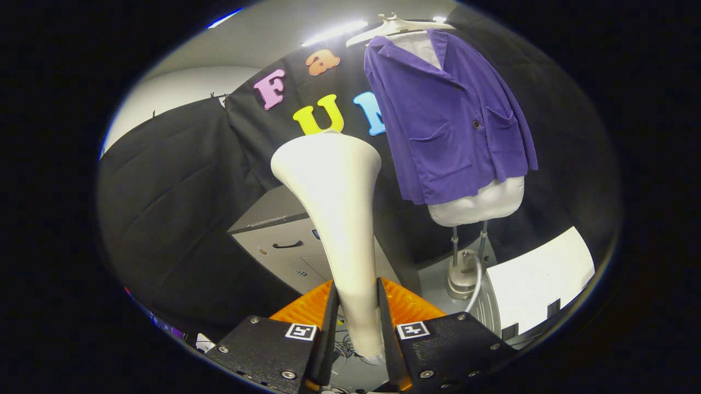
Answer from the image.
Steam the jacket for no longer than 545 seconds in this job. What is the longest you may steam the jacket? 545 seconds
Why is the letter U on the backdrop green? It isn't green; it's yellow.
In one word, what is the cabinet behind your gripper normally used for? Storage
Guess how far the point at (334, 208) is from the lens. 13.0 centimetres
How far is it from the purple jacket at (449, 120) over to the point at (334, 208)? 42.4 centimetres
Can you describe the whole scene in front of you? My gripper is holding a tall, pale object with a flared top in front of a black fabric backdrop. A purple jacket hangs on a white form at the right, and colourful letters are fixed to the backdrop. A cabinet with a dark handle stands behind the gripper.
